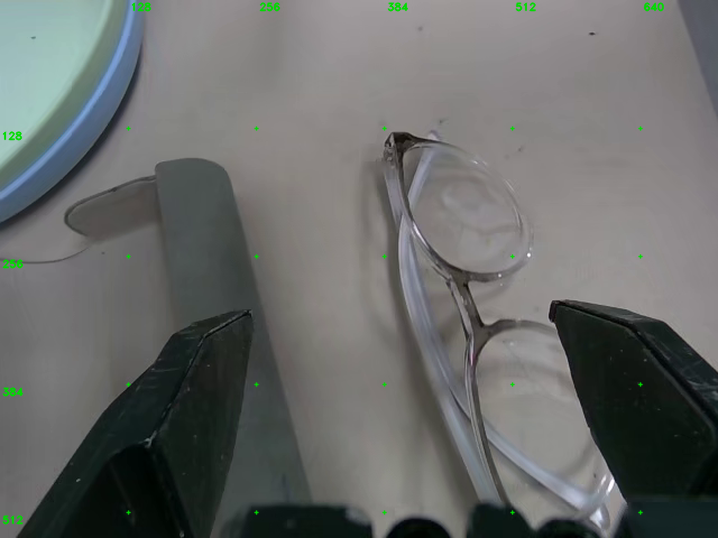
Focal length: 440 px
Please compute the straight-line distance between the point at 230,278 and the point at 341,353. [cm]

4.7

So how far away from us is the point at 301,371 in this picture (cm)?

15.2

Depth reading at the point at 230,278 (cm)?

15.5

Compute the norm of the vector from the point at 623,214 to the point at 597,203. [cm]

1.0

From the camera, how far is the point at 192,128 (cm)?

18.6

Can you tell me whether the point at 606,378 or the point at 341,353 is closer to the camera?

point at 606,378

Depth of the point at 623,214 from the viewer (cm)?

15.8

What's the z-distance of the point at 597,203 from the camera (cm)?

16.0

